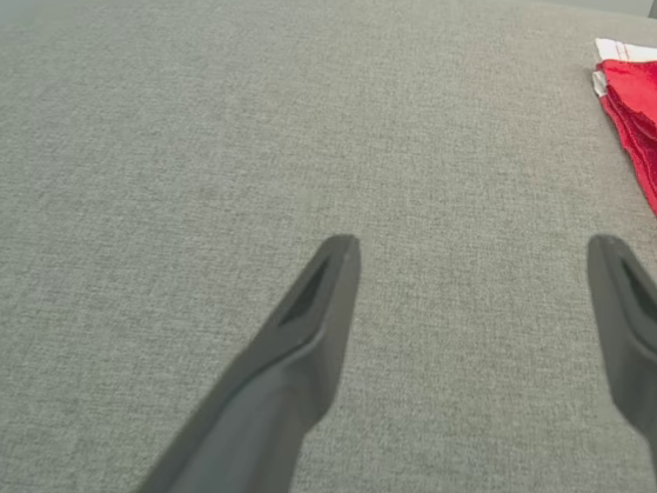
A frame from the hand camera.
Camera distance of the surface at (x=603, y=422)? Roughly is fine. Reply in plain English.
The depth of the surface at (x=603, y=422) is 185 millimetres.
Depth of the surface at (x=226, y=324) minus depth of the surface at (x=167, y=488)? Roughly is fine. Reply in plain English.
Compared with the surface at (x=167, y=488), the surface at (x=226, y=324) is farther from the lens by 150 millimetres.
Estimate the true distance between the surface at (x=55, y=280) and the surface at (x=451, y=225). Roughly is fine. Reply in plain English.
The Euclidean distance from the surface at (x=55, y=280) to the surface at (x=451, y=225) measures 153 millimetres.
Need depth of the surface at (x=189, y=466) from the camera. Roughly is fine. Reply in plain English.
From the lens, the surface at (x=189, y=466) is about 68 millimetres away.
